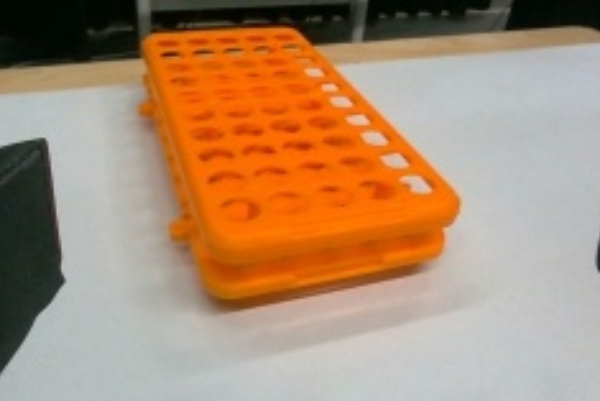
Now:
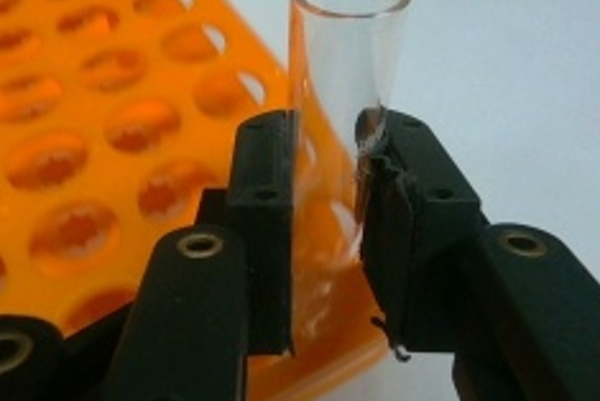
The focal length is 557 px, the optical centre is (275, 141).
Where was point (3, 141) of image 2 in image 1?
[279, 138]
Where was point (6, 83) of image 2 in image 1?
[276, 119]
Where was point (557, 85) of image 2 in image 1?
[546, 184]
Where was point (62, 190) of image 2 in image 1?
[306, 155]
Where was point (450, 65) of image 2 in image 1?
[484, 166]
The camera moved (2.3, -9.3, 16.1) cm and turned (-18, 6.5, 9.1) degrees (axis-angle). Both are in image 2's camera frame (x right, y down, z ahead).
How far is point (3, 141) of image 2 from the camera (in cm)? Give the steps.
In image 1: (279, 138)
Lens distortion: small
Corrected for the turn = (279, 138) rotated by (18, -6.5, -9.1) degrees = (199, -39)
Disparity in x = 199 - 3 = 196 px
Pixels from centre = 199 - 275 = -76 px
Depth = (focal length × move right - pixels from centre × move ahead) / disparity = (557 × 2.3 - (-76) × 16.1) / 196 = (1281.1 - (-1223.6)) / 196 = 2504.7 / 196 = 12.8 cm
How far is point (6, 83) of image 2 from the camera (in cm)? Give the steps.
In image 1: (276, 119)
Lens distortion: small
Corrected for the turn = (276, 119) rotated by (18, -6.5, -9.1) degrees = (192, -59)
Disparity in x = 192 - 6 = 186 px
Pixels from centre = 192 - 275 = -83 px
Depth = (focal length × move right - pixels from centre × move ahead) / disparity = (557 × 2.3 - (-83) × 16.1) / 186 = (1281.1 - (-1336.3)) / 186 = 2617.4 / 186 = 14.1 cm
